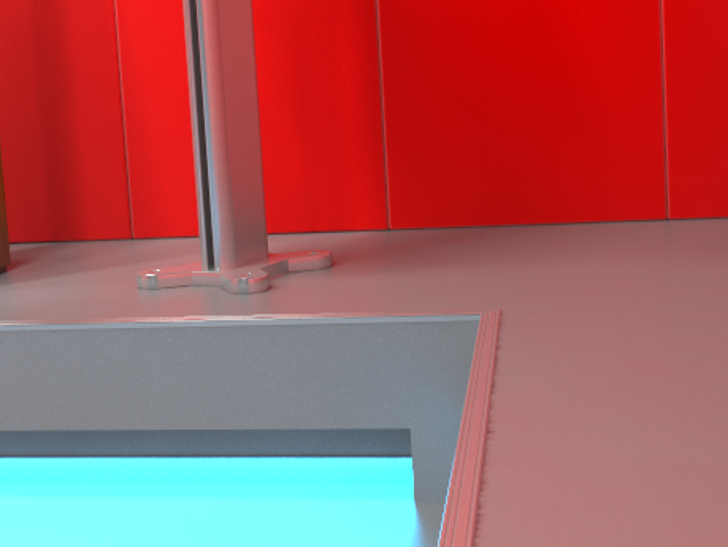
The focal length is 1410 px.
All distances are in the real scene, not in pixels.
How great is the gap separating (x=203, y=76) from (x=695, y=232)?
2.92ft

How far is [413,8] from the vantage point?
2568 mm

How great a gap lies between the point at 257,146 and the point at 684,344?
84 cm

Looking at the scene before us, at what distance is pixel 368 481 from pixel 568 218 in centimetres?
81

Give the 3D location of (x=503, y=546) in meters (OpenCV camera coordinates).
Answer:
(0.10, 0.20, 1.05)

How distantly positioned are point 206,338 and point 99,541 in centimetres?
30

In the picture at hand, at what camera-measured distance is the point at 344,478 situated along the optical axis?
2.01 metres

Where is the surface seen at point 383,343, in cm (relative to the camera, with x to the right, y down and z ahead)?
(2, 9, 187)

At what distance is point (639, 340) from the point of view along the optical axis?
1.67m

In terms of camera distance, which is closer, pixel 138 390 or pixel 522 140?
pixel 138 390

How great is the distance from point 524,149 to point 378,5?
1.23 feet

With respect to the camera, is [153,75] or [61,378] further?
[153,75]

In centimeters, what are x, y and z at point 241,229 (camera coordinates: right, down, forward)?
(-19, -7, 219)

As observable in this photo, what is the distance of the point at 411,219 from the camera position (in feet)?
8.66

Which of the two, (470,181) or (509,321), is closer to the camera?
(509,321)

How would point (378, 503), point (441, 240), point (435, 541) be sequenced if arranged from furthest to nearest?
1. point (441, 240)
2. point (378, 503)
3. point (435, 541)

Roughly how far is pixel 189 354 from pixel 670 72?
1.10m

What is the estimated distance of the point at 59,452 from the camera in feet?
7.12

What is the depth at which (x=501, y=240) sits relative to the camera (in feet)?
8.08

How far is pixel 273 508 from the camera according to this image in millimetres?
1900

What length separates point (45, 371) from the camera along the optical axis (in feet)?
6.36

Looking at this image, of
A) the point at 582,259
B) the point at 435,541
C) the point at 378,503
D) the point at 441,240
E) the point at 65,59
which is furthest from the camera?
the point at 65,59

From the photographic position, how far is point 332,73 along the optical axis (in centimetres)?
261
